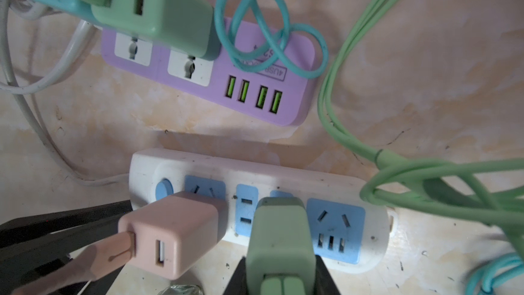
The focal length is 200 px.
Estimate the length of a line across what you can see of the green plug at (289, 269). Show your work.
Real span ≈ 2.5 cm
Endpoints: (246, 269), (315, 269)
Span in pixels = 315 − 246 = 69 px
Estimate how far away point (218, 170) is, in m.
0.140
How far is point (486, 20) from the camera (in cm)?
11.3
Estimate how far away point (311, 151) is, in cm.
14.9
